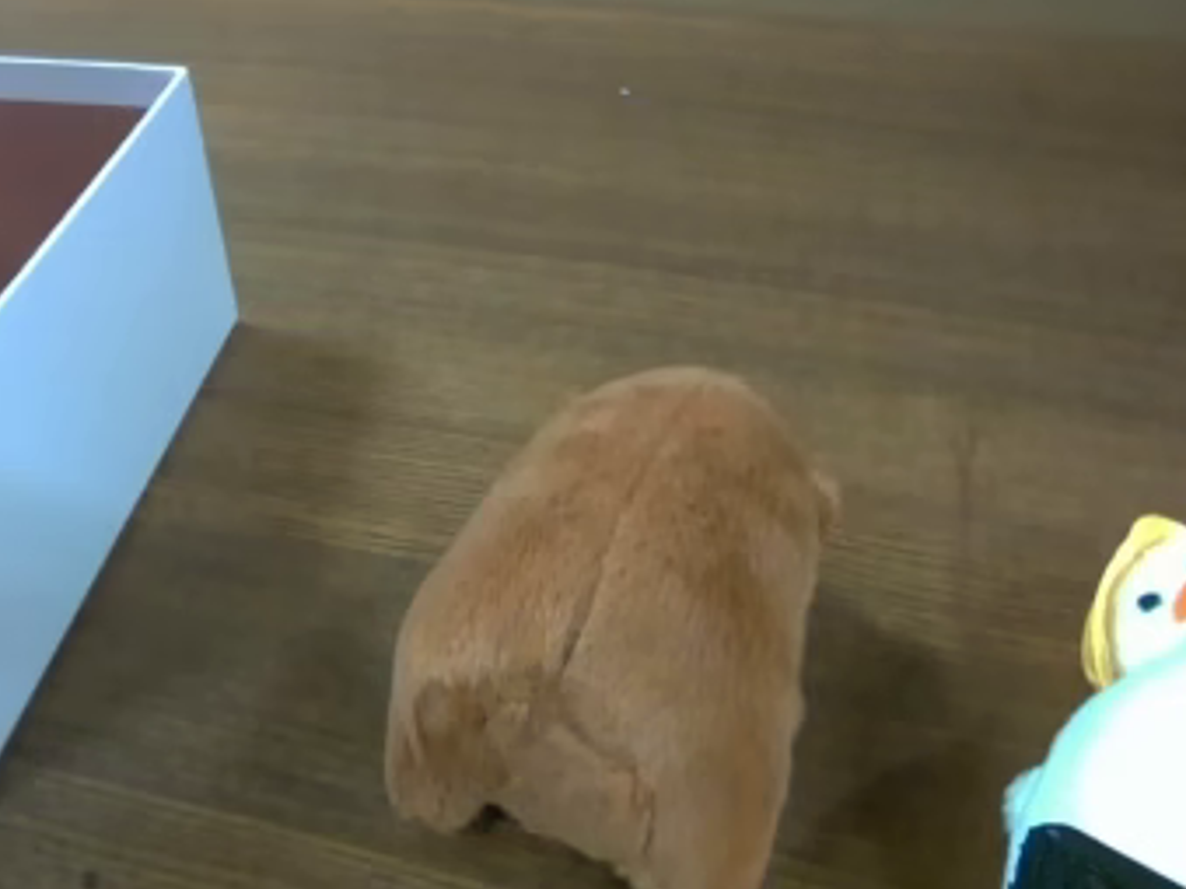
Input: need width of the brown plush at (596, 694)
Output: 7.3 centimeters
